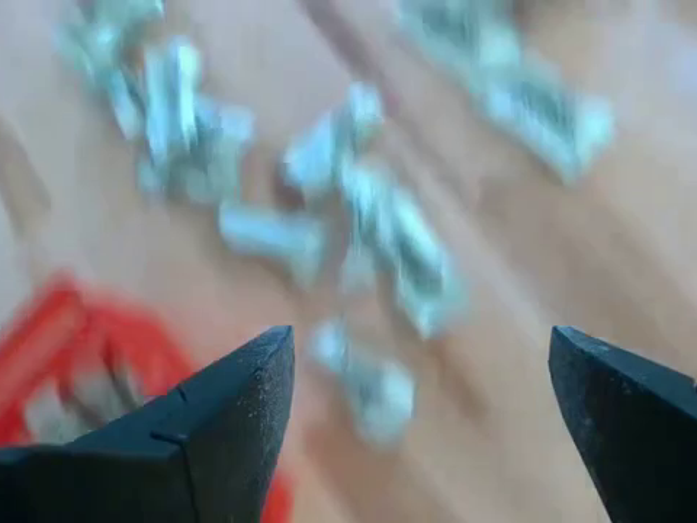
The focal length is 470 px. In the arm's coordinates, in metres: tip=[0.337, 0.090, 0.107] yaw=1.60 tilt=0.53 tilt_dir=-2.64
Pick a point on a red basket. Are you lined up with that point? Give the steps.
Red basket: pixel (77, 329)
Going straight down, the gripper lands at: (471, 328)
Gap right in the image ≈ -0.182 m
Gap up in the image ≈ -0.002 m
Image right, in the arm's axes = (cos(yaw), sin(yaw)) = (cos(1.60), sin(1.60)) = (-0.029, 1.000)
Image up, in the arm's axes = (-sin(yaw), cos(yaw)) = (-1.000, -0.029)
Move = gap right × image right + gap up × image up = -0.182 × (-0.029, 1.000) + (-0.002) × (-1.000, -0.029) = (0.007, -0.182) m
New position = tip + move = (0.337, 0.090) + (0.007, -0.182) = (0.344, -0.092) m
Distance to move = √(0.007² + (-0.182)²) = 0.182 m
Lined up (within 0.02 m)? 0.182 ≥ 0.02, so no
